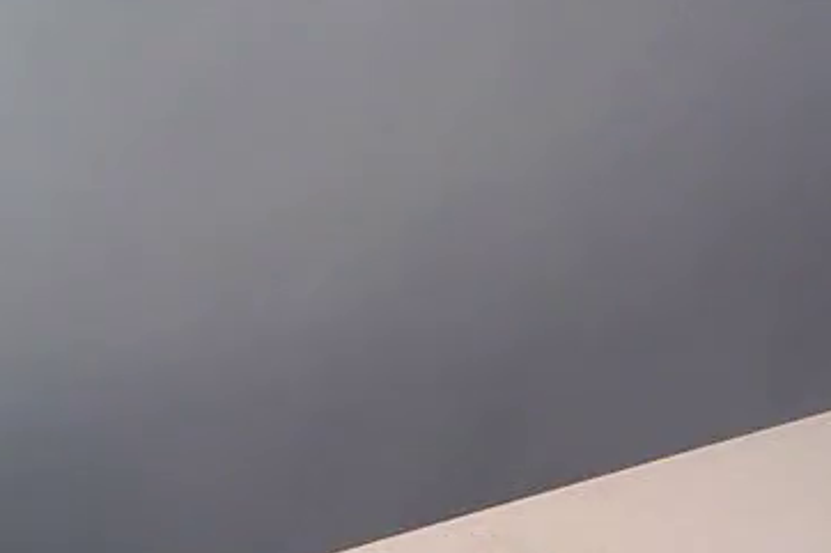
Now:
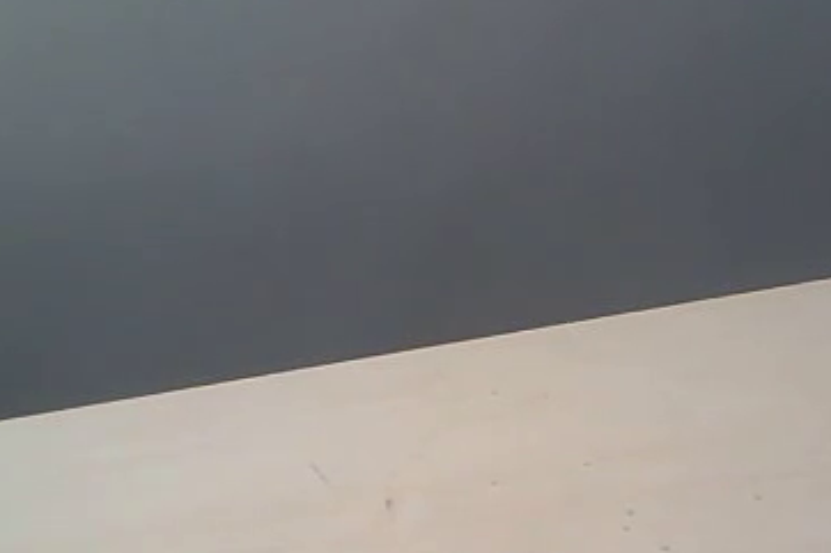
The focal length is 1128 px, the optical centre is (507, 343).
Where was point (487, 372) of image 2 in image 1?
[542, 534]
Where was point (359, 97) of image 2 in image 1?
[389, 277]
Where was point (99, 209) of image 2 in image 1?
[151, 413]
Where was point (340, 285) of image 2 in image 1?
[389, 459]
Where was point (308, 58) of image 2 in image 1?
[338, 247]
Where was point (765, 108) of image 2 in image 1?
[782, 241]
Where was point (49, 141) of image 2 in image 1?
[99, 353]
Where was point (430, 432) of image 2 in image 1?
out of view
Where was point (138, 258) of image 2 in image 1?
[191, 455]
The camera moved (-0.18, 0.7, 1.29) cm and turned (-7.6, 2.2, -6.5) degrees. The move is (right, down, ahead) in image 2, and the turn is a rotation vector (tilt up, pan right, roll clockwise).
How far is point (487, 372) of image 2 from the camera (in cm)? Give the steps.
Match in image 1: (542, 534)
Lens distortion: small
Corrected for the turn = (542, 534) rotated by (7.6, -2.2, 6.5) degrees = (485, 383)
Disparity in y = 383 − 372 = 11 px
Pixels from centre = 383 − 343 = 40 px
Depth = (focal length × move down − pixels from centre × move ahead) / disparity = (1128 × 0.7 − 40 × 1.29) / 11 = (789.6 − 51.6) / 11 = 738 / 11 = 67.1 cm
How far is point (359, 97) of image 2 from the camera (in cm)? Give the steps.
Match in image 1: (389, 277)
Lens distortion: small
Corrected for the turn = (389, 277) rotated by (7.6, -2.2, 6.5) degrees = (360, 109)
Disparity in y = 109 − 97 = 12 px
Pixels from centre = 109 − 343 = -234 px
Depth = (focal length × move down − pixels from centre × move ahead) / disparity = (1128 × 0.7 − (-234) × 1.29) / 12 = (789.6 − (-301.86)) / 12 = 1091.46 / 12 = 91.0 cm
